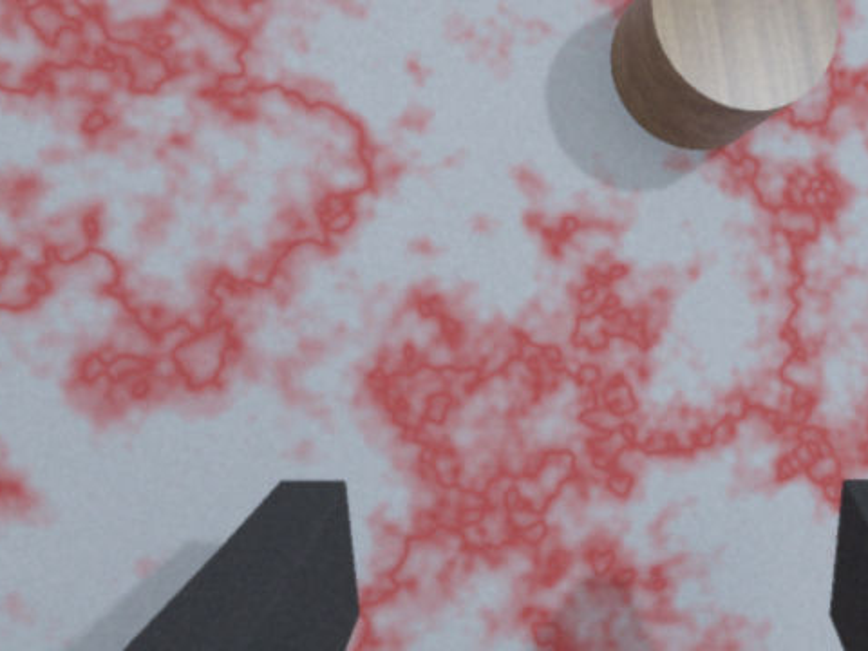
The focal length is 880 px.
> Is the gripper going to be short of the cylinder @ (718, 64) even after moving 0.03m in the direction it points?
Yes.
> how to center the jaws on the cylinder @ (718, 64)? left or right, up or down, how much
Report lengths in m. Tell me briefly.
Approximately 0.021m to the right and 0.066m up.
> How far does the arm still need to advance before the fingertips are even with the surface at (51, 355) (m)? Tell me briefly.
The surface at (51, 355): 0.025m.
> How far does the hand have to reach forward to get level with the surface at (518, 527) (m)? Tell me briefly.
0.031m from the fingertips.
> Say how far the tool tip is from the surface at (96, 642). Report lengths in m. Tell me briefly.
0.085m.
> With depth held fixed, what translation aligns the gripper with the surface at (51, 355) (m)? Reply in plain English.
0.090m to the left and 0.020m up in the end effector's frame.
> Are the gripper and the surface at (518, 527) aligned to within 0.009m?
No.
